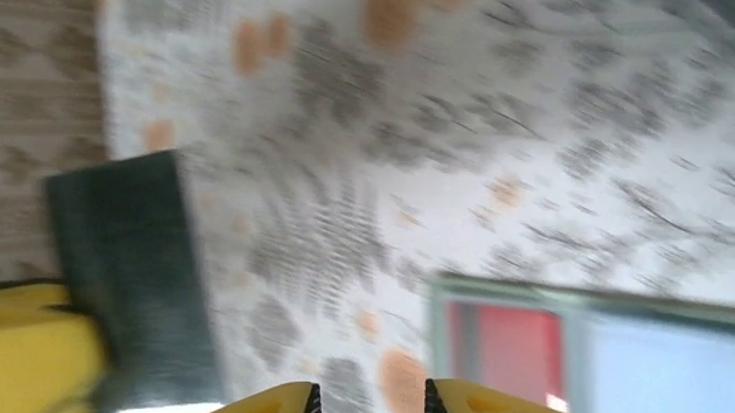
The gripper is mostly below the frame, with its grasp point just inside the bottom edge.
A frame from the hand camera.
1. Along the approach vector, what's the offset from the TCP to the black card? Tell me briefly.
0.045 m ahead.
2. How far away from the viewer does the holder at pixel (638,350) sit? Tell me briefly.
0.183 m.
3. In the photo, does the holder appear to the left of the hand? Yes or no?
No.
